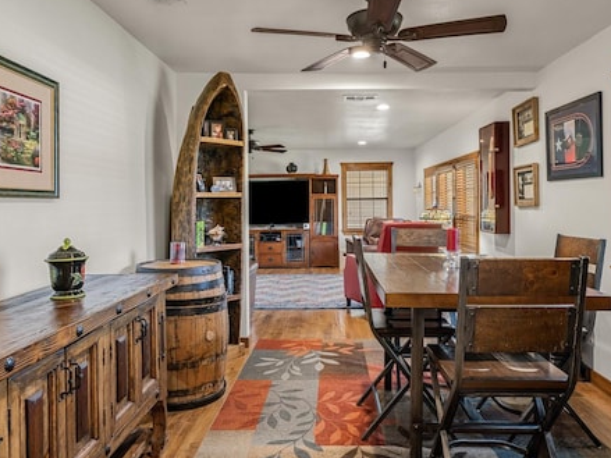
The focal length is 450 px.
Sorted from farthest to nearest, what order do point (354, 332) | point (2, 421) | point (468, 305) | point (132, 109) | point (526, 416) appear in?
point (354, 332)
point (132, 109)
point (526, 416)
point (468, 305)
point (2, 421)

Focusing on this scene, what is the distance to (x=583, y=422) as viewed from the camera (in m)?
2.51

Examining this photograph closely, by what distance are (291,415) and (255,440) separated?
0.33 m

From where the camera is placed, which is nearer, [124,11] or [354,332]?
[124,11]

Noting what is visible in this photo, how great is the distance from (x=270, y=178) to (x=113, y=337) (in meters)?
7.38

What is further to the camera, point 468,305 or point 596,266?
point 596,266

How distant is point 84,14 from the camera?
245 cm

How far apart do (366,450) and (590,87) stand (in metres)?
2.81

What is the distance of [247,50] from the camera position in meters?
3.31

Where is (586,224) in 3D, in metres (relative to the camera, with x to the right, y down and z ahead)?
(2.02, -0.03, 3.22)

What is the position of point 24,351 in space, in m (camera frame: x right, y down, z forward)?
(-0.74, 0.32, 1.21)

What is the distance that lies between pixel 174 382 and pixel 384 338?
1295 mm

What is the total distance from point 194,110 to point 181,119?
2.10 feet

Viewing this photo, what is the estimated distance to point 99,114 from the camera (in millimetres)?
2647

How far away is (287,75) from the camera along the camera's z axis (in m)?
3.85

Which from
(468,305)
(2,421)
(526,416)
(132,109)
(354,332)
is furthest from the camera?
(354,332)

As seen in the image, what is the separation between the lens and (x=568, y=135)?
336 cm

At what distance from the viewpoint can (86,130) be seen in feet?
8.28

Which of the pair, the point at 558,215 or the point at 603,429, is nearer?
the point at 603,429

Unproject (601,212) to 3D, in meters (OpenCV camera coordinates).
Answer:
(2.01, -0.12, 3.04)

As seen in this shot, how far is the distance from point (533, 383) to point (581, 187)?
211 centimetres

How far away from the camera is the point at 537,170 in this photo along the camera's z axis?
12.7 ft

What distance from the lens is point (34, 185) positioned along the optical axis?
2.06 metres
